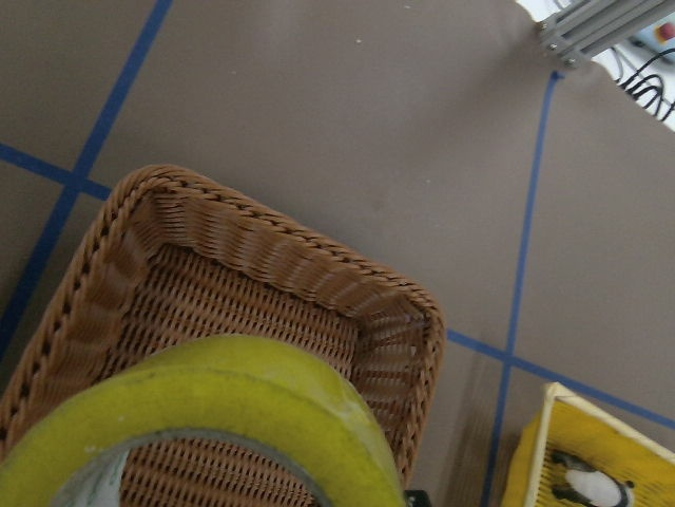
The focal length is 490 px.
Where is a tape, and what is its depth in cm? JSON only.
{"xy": [211, 411], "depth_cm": 12.5}
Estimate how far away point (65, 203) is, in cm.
32.9
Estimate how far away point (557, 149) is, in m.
0.560
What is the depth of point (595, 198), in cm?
57.7
